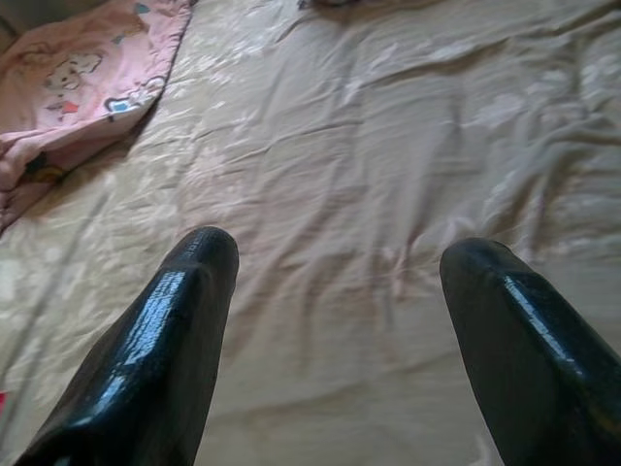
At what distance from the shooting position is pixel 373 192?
481mm

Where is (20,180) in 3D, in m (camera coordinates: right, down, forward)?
(-0.548, -0.099, 0.709)

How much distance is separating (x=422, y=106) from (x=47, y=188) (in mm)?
706

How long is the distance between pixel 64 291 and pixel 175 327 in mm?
610

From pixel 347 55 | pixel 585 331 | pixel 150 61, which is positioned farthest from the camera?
pixel 150 61

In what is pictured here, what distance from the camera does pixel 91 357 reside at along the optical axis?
61 millimetres

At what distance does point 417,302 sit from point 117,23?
118.7 centimetres

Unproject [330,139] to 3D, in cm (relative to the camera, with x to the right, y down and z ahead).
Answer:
(2.4, -13.9, 56.9)

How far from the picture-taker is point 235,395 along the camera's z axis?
1.271 feet

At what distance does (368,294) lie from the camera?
40.1 centimetres

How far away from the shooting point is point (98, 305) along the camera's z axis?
52.4cm

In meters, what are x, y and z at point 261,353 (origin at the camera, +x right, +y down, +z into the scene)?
(-0.055, 0.127, 0.404)

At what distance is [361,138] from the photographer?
0.55 metres

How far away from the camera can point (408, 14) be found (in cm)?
68.2

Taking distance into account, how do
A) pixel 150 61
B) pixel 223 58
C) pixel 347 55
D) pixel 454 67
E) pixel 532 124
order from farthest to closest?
1. pixel 150 61
2. pixel 223 58
3. pixel 347 55
4. pixel 454 67
5. pixel 532 124

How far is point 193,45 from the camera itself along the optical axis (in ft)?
2.99

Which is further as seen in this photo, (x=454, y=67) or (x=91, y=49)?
(x=91, y=49)

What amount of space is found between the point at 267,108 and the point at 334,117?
14.0cm

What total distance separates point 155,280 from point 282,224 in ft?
1.40

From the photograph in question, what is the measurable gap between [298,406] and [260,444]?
0.157ft

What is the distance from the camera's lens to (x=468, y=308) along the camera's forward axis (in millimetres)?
90

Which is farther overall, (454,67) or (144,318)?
(454,67)

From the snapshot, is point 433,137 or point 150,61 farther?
point 150,61
